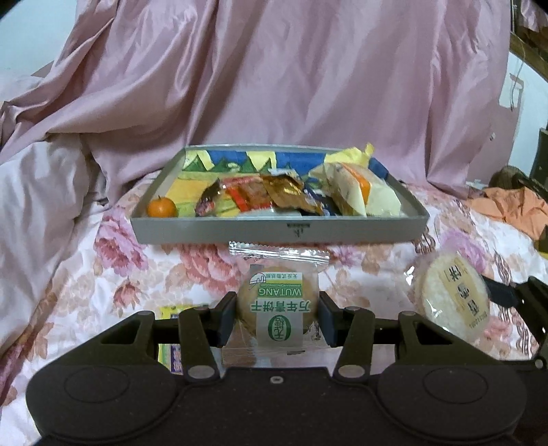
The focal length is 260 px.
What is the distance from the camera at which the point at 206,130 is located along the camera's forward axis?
1.686 ft

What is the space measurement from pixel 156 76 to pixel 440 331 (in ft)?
1.494

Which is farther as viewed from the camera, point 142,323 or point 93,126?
point 93,126

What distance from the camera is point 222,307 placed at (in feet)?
0.375

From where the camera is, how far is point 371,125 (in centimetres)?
54.2

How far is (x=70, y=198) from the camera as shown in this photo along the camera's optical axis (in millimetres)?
304

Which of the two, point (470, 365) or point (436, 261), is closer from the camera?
point (470, 365)

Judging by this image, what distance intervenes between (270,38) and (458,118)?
0.501 meters

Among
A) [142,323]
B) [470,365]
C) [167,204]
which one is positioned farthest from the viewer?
[167,204]

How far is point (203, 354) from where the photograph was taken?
0.218 feet

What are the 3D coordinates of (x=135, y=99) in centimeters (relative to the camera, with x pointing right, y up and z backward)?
(-21.7, 21.1, -30.9)

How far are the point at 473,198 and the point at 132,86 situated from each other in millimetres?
764

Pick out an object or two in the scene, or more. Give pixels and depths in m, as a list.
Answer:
- shallow grey tray [274,232]: 0.263 m
- small orange fruit [162,207]: 0.282 m
- white quilt [86,274]: 0.301 m

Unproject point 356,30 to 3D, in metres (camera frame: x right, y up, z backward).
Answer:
(0.162, 0.420, -0.377)

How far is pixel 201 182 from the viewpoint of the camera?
15.45 inches

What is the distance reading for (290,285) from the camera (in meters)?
0.133

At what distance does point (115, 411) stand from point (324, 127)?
58.4cm

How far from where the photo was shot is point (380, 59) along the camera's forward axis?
1.373ft
